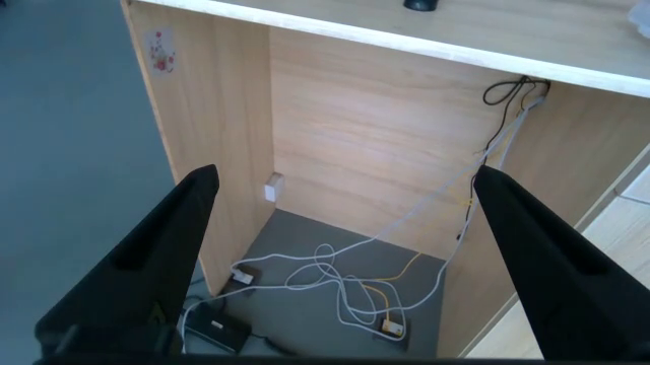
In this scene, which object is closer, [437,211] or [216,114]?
[216,114]

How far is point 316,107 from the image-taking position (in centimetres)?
105.7

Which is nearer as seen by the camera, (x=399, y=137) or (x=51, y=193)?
(x=399, y=137)

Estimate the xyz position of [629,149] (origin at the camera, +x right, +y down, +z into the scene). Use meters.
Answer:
(0.416, -0.057, 0.458)

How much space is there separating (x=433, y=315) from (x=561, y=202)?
0.703m

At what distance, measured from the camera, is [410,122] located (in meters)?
0.991

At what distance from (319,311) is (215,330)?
0.347 m

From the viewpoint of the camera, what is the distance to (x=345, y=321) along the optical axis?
1.147m

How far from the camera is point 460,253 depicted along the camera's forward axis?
112.2 cm

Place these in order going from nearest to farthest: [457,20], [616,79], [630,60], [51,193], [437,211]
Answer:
1. [616,79]
2. [630,60]
3. [457,20]
4. [437,211]
5. [51,193]

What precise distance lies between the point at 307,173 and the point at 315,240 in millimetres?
285

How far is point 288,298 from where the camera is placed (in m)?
1.201

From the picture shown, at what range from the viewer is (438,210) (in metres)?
1.168

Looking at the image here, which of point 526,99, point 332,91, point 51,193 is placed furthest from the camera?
point 51,193

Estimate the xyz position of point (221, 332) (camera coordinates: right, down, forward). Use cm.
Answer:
(-33.8, 45.8, 107.2)

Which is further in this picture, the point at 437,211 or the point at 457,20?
the point at 437,211

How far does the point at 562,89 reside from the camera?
70.4 centimetres

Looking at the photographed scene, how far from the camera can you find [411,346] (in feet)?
3.594

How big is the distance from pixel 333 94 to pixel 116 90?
1.195 metres

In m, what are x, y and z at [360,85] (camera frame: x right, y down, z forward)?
(0.096, -0.303, 0.967)

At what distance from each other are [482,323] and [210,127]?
2.674 feet

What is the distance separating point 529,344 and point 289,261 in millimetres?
821

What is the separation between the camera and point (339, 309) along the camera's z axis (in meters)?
1.174
